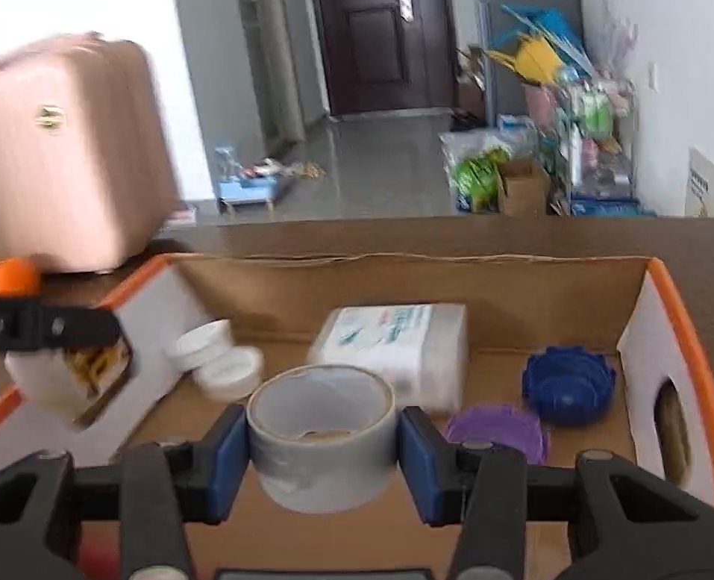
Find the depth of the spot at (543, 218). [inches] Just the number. 20.4
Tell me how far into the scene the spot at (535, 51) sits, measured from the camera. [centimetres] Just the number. 222.8
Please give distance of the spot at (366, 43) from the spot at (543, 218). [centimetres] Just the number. 422.8
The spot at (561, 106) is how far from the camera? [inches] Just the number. 74.4
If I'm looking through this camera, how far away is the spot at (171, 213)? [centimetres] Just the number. 57.9
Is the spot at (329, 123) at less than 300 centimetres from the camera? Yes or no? no
